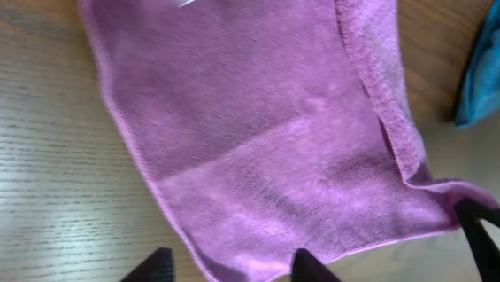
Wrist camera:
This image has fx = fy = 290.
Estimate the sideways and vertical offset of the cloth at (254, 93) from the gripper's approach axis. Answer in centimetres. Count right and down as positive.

[1.7, -2.5]

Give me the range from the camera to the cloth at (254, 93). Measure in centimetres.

20.1

